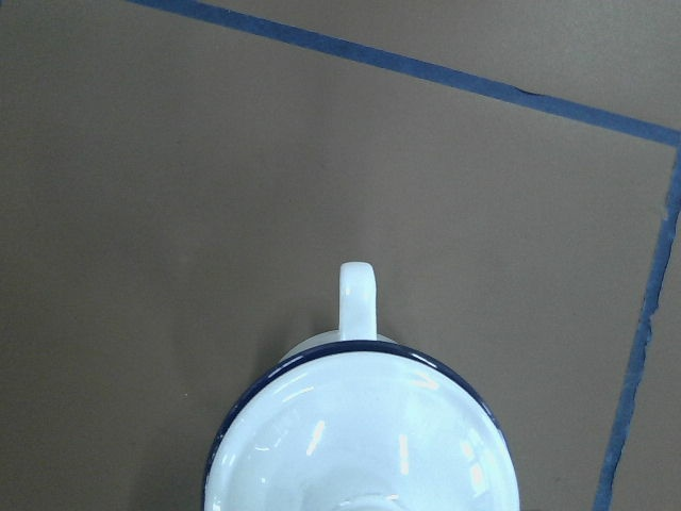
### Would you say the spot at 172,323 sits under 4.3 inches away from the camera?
no

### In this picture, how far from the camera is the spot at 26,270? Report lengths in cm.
26.6 centimetres

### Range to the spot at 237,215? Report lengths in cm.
27.0 centimetres

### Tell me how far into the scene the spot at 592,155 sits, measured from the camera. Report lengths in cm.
27.5 centimetres

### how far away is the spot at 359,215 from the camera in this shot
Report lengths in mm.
272 millimetres

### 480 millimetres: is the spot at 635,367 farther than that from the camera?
no

